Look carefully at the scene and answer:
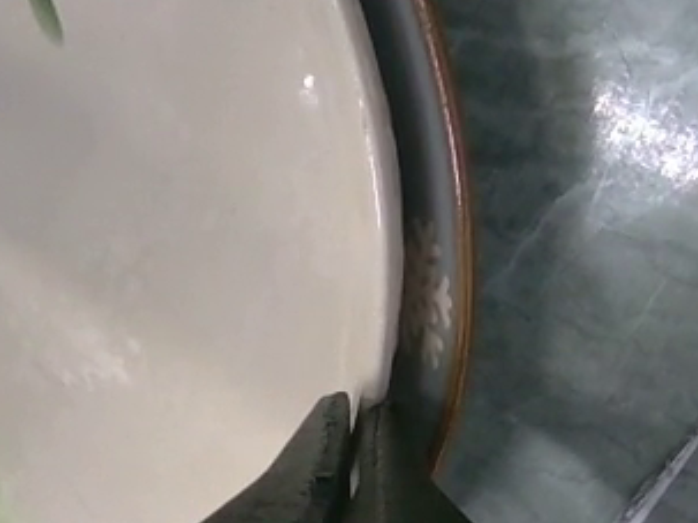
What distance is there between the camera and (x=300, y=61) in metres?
0.145

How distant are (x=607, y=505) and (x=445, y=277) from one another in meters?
0.056

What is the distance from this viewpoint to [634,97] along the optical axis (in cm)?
13.6

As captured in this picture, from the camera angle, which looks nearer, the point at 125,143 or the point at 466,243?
the point at 466,243

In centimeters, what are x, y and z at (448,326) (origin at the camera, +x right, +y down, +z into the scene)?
(1.5, 1.0, 13.7)

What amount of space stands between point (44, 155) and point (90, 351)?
1.74 inches

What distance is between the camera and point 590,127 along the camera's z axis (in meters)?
0.141

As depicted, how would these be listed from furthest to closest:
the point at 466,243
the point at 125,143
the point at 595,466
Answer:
the point at 125,143 > the point at 595,466 > the point at 466,243

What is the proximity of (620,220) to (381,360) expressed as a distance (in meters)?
0.044

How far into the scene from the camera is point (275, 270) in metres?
0.163

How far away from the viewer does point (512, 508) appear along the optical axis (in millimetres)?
170

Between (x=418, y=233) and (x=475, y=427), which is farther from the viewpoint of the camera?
(x=475, y=427)

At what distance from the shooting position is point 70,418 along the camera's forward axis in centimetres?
21.5

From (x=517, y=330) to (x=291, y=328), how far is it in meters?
0.040

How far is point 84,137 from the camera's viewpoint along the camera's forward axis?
0.610ft

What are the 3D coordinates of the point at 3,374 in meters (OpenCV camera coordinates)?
(-0.086, 0.028, 0.227)

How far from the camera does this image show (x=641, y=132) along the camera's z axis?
0.137 meters

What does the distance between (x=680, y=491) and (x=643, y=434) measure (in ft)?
0.038

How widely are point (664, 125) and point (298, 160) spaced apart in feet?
0.191

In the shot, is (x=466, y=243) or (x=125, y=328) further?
(x=125, y=328)

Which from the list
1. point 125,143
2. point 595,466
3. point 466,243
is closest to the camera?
point 466,243

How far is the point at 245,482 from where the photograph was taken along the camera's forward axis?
18.3cm

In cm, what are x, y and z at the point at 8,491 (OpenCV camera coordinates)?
(-8.9, 6.0, 23.6)
